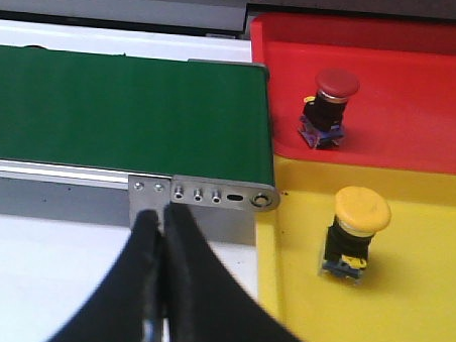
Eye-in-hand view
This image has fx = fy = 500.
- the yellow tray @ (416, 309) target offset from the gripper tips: Right 18 centimetres, then down 19 centimetres, then forward 20 centimetres.
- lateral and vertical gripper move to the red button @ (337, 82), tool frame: Right 15 centimetres, then down 6 centimetres.
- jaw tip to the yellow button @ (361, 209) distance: 27 centimetres.
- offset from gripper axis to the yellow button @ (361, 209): Right 13 centimetres, then down 11 centimetres.
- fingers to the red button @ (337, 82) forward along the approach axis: 33 centimetres.
